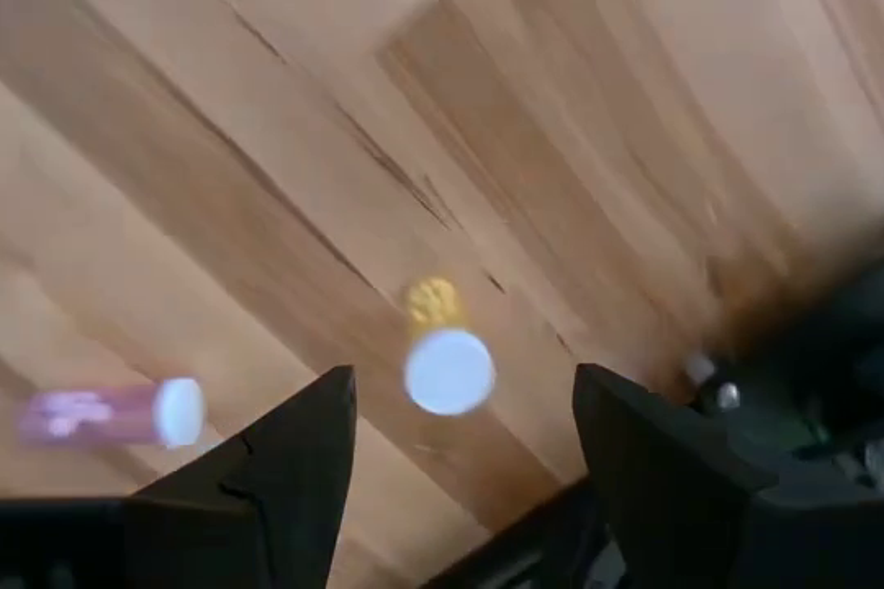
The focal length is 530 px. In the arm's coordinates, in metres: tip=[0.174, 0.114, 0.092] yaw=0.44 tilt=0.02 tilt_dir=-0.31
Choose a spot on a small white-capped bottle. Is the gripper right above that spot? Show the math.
Small white-capped bottle: at (447, 367)
Where the gripper would land: (443, 240)
Error right in the picture: about -0.001 m
Error up in the picture: about -0.022 m
Picture right, in the arm's axes = (cos(yaw), sin(yaw)) = (cos(0.44), sin(0.44)) = (0.905, 0.426)
Picture up, in the arm's axes = (-sin(yaw), cos(yaw)) = (-0.426, 0.905)
Move = error right * picture right + error up * picture up = -0.001 * (0.905, 0.426) + (-0.022) * (-0.426, 0.905) = (0.008, -0.020) m
Goal = tip + move = (0.174, 0.114) + (0.008, -0.020) = (0.182, 0.094) m
Distance to move = sqrt(0.008^2 + (-0.020)^2) = 0.022 m
Lined up (within 0.02 m)? 0.022 >= 0.02, so no
